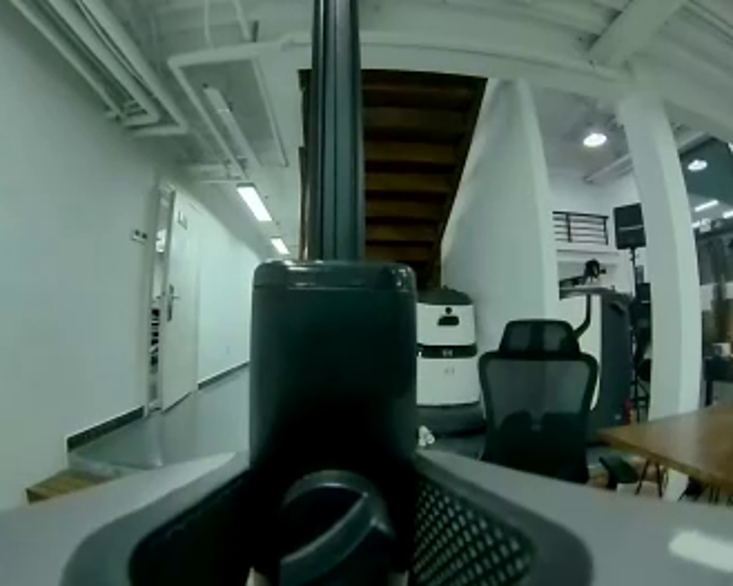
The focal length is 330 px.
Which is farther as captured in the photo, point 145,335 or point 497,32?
point 145,335

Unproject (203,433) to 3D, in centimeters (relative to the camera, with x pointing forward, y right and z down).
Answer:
(224.4, -119.2, 107.7)

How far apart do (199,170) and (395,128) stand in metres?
2.038

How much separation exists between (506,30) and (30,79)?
8.884ft

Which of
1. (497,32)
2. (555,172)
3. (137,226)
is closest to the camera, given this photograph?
(497,32)

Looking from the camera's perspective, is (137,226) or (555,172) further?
(555,172)

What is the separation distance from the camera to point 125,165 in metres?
2.073

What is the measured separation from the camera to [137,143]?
220.1 cm

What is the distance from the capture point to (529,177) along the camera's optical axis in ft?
6.244

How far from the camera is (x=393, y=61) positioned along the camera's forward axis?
1734 millimetres

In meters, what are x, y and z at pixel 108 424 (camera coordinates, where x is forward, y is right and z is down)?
(1.865, -1.776, 0.959)

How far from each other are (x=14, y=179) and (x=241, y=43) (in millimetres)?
1504

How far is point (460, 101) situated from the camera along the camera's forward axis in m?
2.184

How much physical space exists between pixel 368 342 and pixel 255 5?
2.220m

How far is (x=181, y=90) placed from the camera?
1875 millimetres

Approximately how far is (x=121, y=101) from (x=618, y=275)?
5197 millimetres

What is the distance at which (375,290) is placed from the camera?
0.098 m

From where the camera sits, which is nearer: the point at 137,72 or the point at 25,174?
the point at 25,174

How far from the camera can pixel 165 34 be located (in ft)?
5.018

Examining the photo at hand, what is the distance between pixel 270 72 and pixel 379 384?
224.0 cm

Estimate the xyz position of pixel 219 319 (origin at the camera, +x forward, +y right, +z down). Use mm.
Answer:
(3829, -1776, 339)

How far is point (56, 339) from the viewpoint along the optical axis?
143.8 centimetres

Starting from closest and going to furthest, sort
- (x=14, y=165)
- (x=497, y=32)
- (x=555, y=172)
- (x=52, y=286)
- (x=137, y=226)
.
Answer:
(x=14, y=165) → (x=52, y=286) → (x=497, y=32) → (x=137, y=226) → (x=555, y=172)
